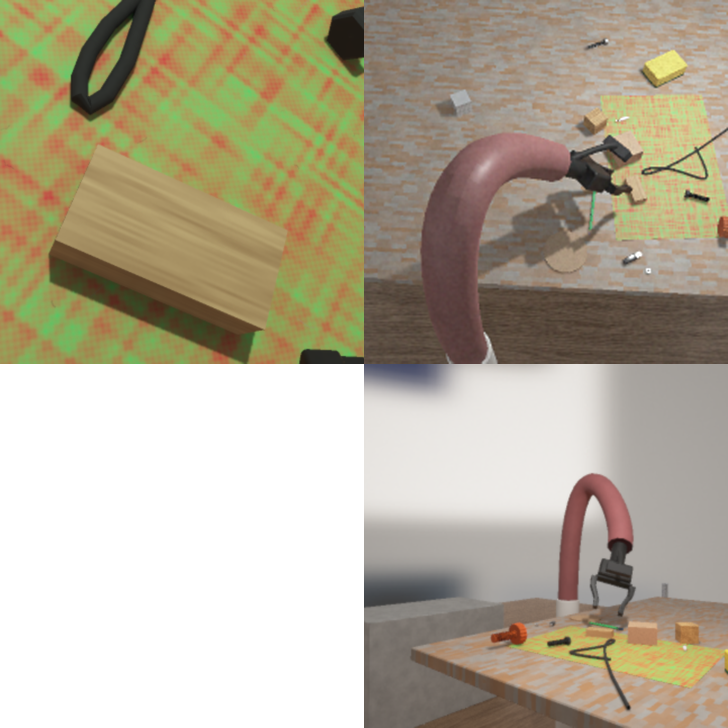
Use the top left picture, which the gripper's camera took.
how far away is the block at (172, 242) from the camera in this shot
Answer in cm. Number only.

14.5

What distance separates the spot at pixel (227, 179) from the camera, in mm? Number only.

180

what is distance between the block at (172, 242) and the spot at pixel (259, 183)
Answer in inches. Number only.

2.0

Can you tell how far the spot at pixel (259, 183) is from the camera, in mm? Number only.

184

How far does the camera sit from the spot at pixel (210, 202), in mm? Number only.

154

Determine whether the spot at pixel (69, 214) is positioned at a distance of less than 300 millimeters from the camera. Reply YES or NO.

YES

